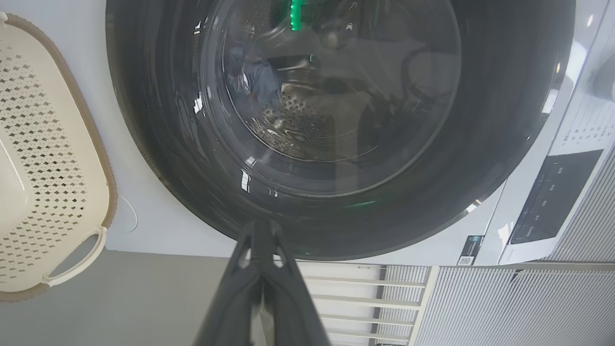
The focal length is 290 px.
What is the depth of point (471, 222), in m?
0.387
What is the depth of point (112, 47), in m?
0.314
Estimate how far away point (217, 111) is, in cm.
37.9
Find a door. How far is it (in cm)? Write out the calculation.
Position in the image: (156, 118)
Edges: (123, 114), (543, 114)
Size in pixels = 543 - 123 = 420 px
True size ≈ 45.6 cm
Distance from the camera = focal length × true size / size in pixels = 290 × 45.6 / 420 = 31.5 cm
